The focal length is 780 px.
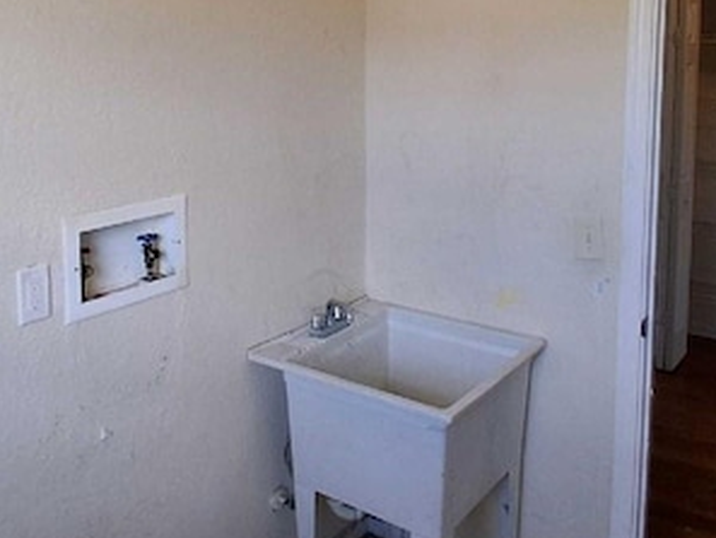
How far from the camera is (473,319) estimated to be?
246cm

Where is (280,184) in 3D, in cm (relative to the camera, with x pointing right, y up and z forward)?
(-22, 24, 218)

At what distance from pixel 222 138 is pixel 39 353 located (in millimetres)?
687

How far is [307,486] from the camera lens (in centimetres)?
223

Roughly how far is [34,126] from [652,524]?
249 centimetres

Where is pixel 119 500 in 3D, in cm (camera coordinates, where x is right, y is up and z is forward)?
(-55, -52, 186)

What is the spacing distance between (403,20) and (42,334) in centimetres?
142

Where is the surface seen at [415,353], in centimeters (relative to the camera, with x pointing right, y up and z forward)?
(18, -25, 252)

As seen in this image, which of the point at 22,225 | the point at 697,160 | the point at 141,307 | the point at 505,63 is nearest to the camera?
the point at 22,225

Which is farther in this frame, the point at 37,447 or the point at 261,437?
the point at 261,437

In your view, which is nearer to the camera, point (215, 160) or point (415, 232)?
point (215, 160)

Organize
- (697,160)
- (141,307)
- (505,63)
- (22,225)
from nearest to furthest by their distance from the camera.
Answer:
(22,225), (141,307), (505,63), (697,160)

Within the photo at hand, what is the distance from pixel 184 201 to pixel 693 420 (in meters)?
2.77

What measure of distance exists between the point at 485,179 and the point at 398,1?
0.62 m

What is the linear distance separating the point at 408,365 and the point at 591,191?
80 centimetres

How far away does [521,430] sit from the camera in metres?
2.39

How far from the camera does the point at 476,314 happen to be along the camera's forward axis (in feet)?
8.04

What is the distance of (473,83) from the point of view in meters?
2.27

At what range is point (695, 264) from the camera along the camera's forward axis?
457cm

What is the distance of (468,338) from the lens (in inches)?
94.5

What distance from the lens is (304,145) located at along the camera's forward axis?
7.36 ft

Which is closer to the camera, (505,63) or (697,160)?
(505,63)

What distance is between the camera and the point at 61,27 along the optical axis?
1.50 meters
